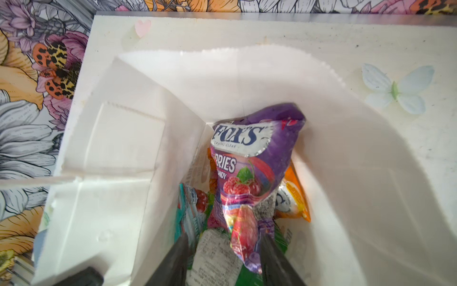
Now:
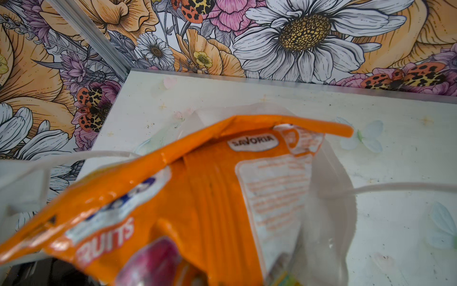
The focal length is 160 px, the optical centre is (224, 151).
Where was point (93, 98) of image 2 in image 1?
[57, 57]
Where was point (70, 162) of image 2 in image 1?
[50, 136]
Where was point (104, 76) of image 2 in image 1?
[64, 26]
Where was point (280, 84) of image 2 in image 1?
[288, 18]
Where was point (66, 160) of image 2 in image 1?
[45, 134]
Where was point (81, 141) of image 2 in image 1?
[56, 112]
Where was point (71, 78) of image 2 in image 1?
[16, 31]
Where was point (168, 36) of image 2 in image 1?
out of view
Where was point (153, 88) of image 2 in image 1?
[124, 38]
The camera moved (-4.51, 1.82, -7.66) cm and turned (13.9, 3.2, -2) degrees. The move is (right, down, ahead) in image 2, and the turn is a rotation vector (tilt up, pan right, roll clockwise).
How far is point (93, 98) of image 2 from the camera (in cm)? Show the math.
Match in image 1: (57, 57)
Lens distortion: small, but non-square pixels can throw off triangulation
Depth by eye ≈ 57.3 cm
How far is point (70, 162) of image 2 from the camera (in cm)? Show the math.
Match in image 1: (50, 136)
Lens distortion: small
Without the rotation = (50, 136) rotated by (-13.9, -3.2, 2) degrees = (29, 169)
Disparity in x = 29 - 70 = -41 px
Pixels from centre = 29 - 224 = -195 px
Depth = (focal length * move right - pixels from centre * move ahead) / disparity = (160 * (-4.51) - (-195) * (-7.66)) / (-41) = (-721.6 - 1493.7) / (-41) = -2215.3 / (-41) = 54.0 cm
